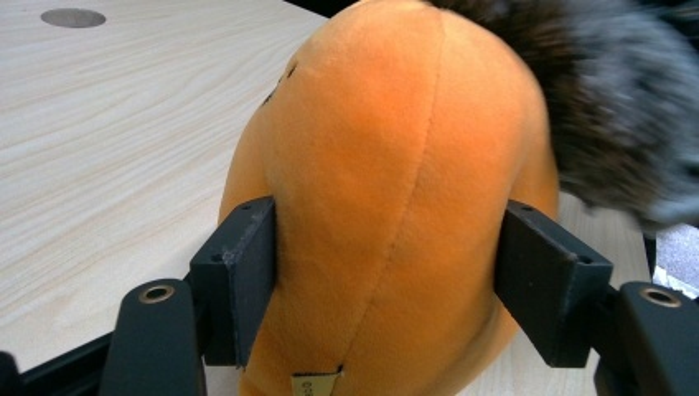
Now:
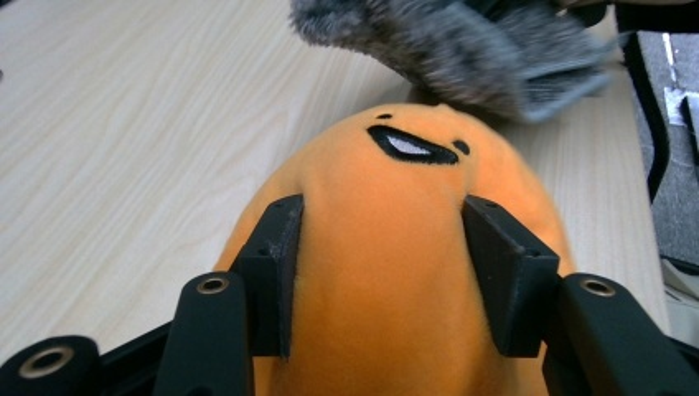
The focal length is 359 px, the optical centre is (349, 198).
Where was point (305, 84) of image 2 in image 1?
hidden
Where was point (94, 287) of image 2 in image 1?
[143, 196]
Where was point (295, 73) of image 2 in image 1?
hidden
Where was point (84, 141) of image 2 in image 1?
[165, 87]
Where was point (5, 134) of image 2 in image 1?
[95, 60]
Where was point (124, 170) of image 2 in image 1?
[195, 119]
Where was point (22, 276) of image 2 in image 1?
[76, 166]
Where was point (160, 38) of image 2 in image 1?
[250, 41]
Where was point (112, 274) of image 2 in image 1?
[163, 191]
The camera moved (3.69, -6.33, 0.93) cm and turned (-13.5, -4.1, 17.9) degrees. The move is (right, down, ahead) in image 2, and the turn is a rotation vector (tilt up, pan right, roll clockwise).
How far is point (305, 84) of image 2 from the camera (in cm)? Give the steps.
Match in image 1: hidden, so can't triangulate
Depth ≈ 27.7 cm
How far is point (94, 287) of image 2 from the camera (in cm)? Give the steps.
Match in image 1: (143, 196)
Lens distortion: small
With the camera's turn undone = (143, 196) rotated by (13.5, 4.1, -17.9) degrees = (170, 172)
Shift in y = 172 - 287 = -115 px
Pixels from centre = 172 - 198 = -26 px
Depth = (focal length · move down - pixels from centre · move ahead) / shift = (359 · (-6.33) - (-26) · 0.93) / (-115) = (-2272.47 - (-24.18)) / (-115) = -2248.29 / (-115) = 19.6 cm
